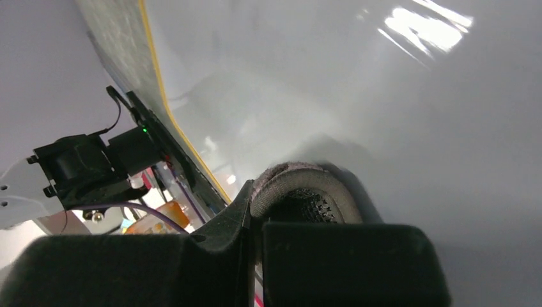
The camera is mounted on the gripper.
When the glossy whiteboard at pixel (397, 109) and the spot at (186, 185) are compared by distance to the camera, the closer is the glossy whiteboard at pixel (397, 109).
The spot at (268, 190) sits ten centimetres from the camera.
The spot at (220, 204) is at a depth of thirty-two centimetres.
